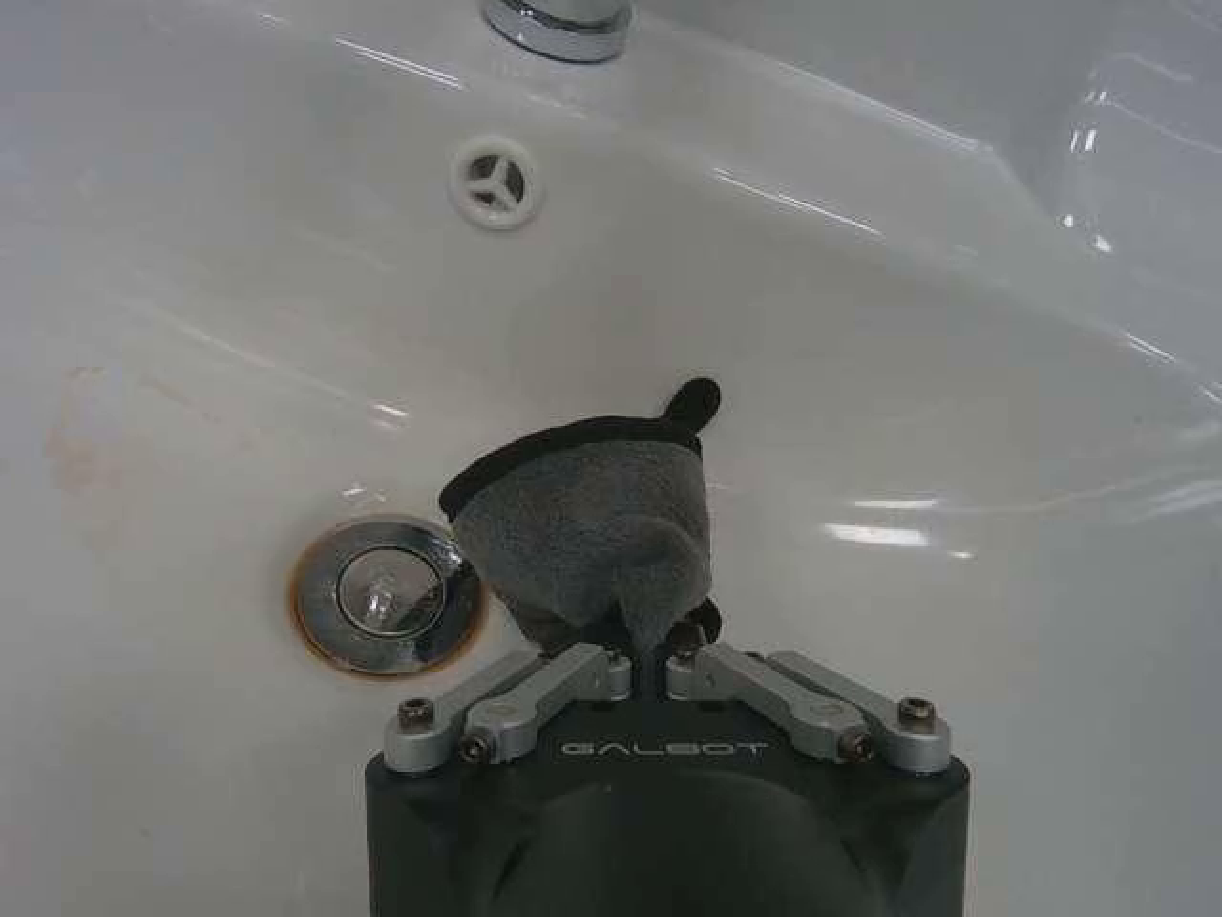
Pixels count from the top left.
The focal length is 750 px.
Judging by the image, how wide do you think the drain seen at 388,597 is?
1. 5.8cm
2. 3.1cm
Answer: 1.
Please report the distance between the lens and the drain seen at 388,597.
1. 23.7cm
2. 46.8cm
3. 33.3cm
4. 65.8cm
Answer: 1.
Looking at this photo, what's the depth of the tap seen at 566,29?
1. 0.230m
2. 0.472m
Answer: 1.
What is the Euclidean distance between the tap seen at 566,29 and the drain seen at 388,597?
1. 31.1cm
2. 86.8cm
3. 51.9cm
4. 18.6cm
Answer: 4.
